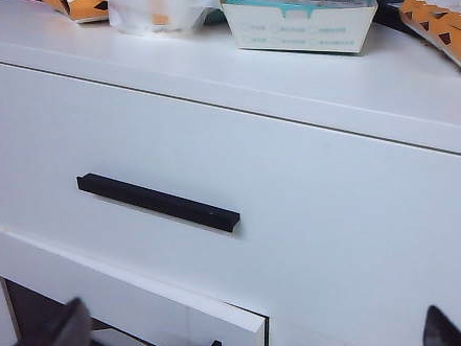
**Does the right half of the photo contain less or more of the black drawer handle than the left half?**
Less

**If the gripper slid straight sideways into the black drawer handle, which side of the black drawer handle, as the camera sees it, would not take the hit, right or left?**
Left

